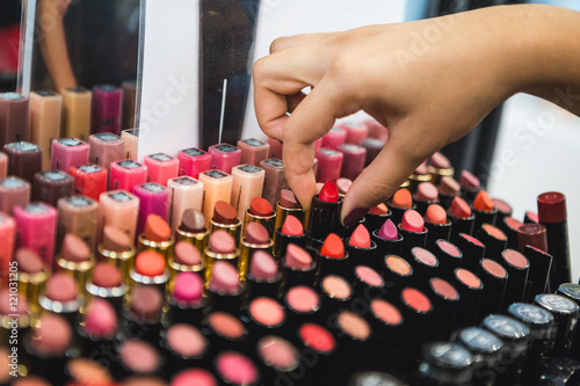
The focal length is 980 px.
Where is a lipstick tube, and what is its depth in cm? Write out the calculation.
Pixel: (556, 234)
Endpoints: (550, 191), (562, 282)
Span in pixels = √((562 - 550)² + (282 - 191)²) = 92 px
Real span ≈ 6.3 cm
Distance = focal length · real span / span in pixels = 980 · 6.3 / 92 = 67.1 cm
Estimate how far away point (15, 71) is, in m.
0.593
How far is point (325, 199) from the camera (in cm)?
62.6
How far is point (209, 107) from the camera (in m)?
0.650
